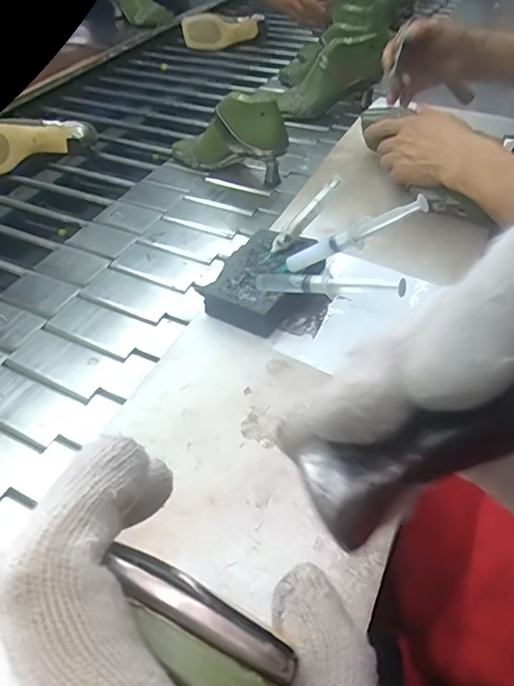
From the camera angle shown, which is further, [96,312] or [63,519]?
[96,312]

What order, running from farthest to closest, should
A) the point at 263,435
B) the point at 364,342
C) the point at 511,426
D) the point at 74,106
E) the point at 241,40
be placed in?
the point at 241,40 > the point at 74,106 > the point at 364,342 > the point at 263,435 > the point at 511,426

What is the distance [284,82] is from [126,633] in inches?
47.85

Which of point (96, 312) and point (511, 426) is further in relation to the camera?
point (96, 312)

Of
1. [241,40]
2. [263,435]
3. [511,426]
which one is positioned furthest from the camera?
[241,40]

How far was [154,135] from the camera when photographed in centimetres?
98.2

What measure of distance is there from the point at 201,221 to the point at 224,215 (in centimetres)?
3.7

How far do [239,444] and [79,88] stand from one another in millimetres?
1101

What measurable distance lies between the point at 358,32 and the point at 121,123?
0.510m

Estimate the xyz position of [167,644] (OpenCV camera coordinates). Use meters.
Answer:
(-0.022, 0.075, 0.122)

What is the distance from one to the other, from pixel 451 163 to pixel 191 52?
3.285 ft

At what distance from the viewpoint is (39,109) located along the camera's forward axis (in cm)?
109.4

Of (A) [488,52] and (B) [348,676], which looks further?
(A) [488,52]

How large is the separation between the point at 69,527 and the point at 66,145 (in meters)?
0.864

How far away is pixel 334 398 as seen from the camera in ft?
1.424

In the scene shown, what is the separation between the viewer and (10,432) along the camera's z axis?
1.611ft

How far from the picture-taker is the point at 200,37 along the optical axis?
4.185 feet

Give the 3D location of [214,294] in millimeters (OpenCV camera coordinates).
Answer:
(-43, -49, 496)

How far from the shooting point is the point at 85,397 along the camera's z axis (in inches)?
20.45

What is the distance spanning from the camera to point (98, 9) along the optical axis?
1.770 m

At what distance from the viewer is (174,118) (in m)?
1.033

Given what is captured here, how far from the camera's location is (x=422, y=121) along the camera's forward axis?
63.1cm

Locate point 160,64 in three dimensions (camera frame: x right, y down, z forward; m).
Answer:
(-0.248, -0.713, 1.257)
